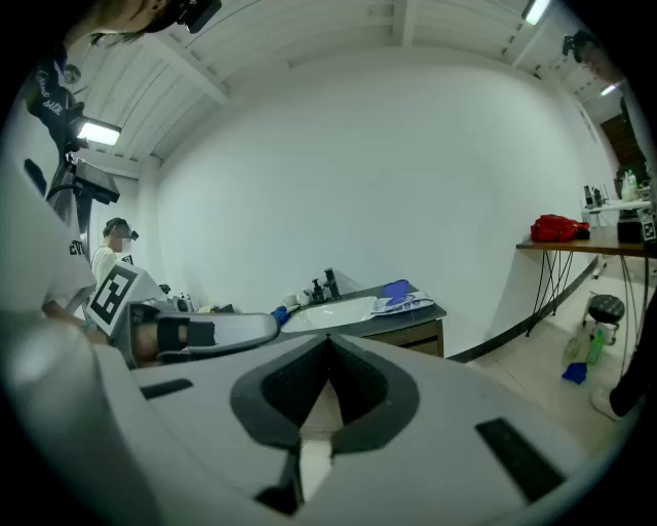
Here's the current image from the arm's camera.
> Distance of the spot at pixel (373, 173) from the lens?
Looks like 846 mm.
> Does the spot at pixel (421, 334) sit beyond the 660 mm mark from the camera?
no
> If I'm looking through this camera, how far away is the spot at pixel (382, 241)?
861 mm or so.
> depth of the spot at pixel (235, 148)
Depth: 1017 mm.
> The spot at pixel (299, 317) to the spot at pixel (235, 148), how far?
It's about 1417 mm.
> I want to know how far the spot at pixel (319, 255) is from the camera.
Depth: 933 mm.
